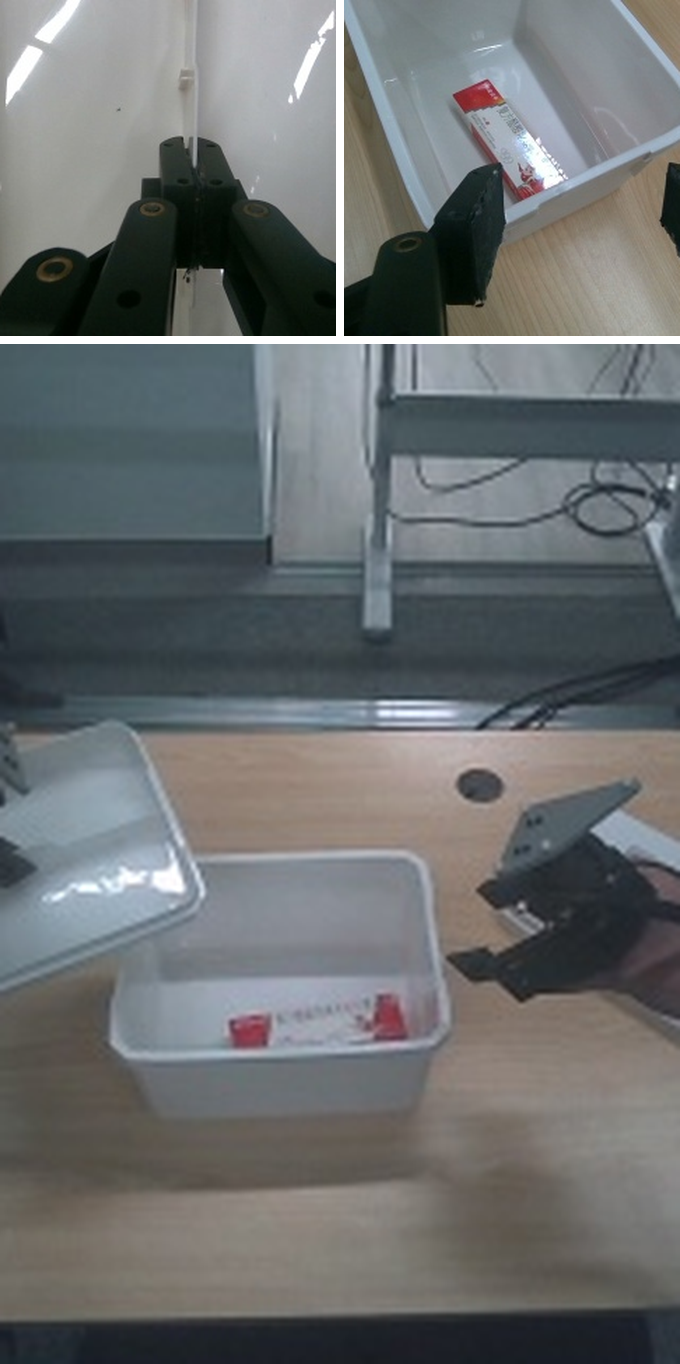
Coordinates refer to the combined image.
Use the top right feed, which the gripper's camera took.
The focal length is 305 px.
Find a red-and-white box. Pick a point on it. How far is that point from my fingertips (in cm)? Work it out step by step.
Where the fingertips would meet: at (581, 185), depth ≈ 11.2 cm
Red-and-white box: at (508, 137), depth ≈ 28.1 cm
Forward = object depth - fingertip depth = 28.1 - 11.2 = 16.9 cm
Right of the fingertips ≈ -5.4 cm
Down from the fingertips ≈ -3.4 cm
Distance = √(forward² + right² + down²) = √(16.9² + (-5.4)² + (-3.4)²) = 18.1 cm
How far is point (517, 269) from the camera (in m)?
0.263
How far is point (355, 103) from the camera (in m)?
0.310
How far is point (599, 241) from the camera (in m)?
0.281
